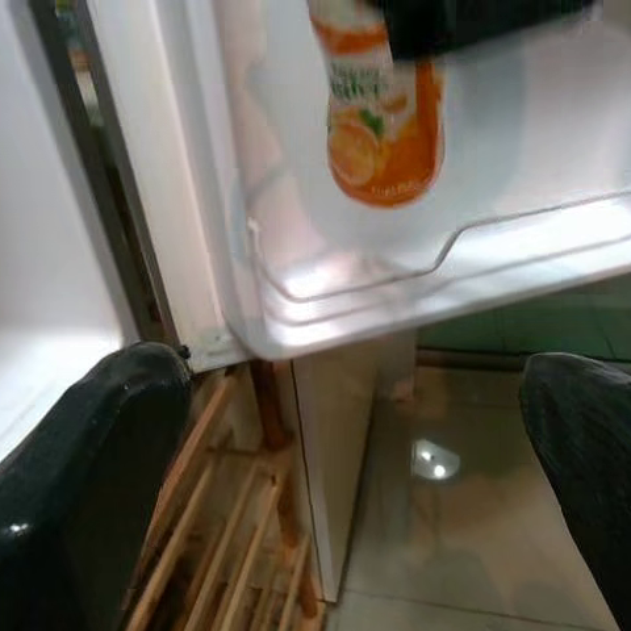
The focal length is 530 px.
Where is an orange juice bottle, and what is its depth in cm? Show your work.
Pixel: (383, 121)
Opposite edges: (328, 106), (440, 92)
Apparent size = √((440 − 328)² + (106 − 92)²) = 113 px
Physical size ≈ 5.4 cm
Depth = focal length × physical size / apparent size = 530 × 5.4 / 113 = 25.3 cm
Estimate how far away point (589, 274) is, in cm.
32.4
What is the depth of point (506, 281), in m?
0.320
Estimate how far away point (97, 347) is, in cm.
35.2
